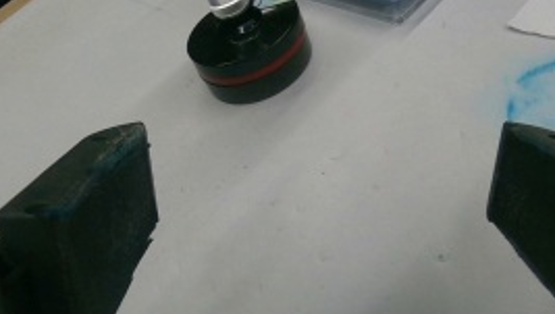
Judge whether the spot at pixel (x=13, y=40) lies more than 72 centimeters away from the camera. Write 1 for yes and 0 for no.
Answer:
0
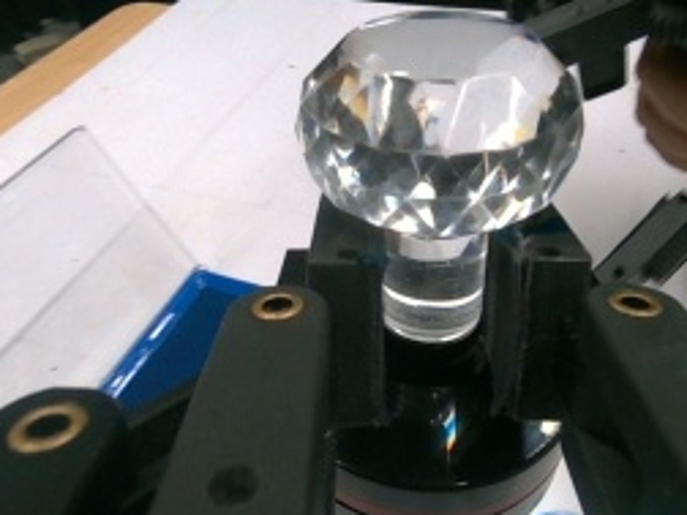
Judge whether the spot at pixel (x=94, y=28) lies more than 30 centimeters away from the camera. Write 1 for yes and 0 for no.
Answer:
1
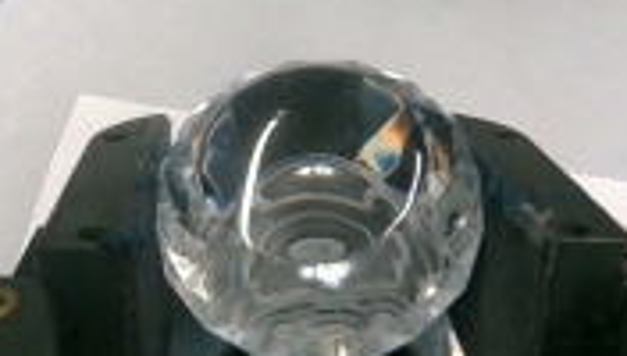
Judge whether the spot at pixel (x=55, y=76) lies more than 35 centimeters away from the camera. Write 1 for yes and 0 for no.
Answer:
0
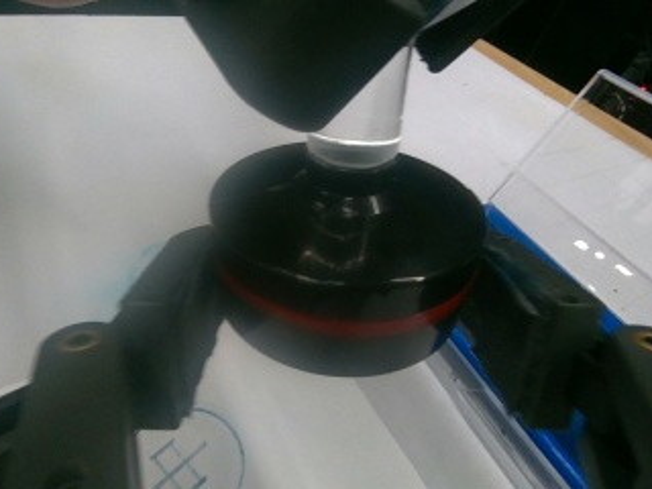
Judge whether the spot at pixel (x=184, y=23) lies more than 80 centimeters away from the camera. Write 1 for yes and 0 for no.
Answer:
0
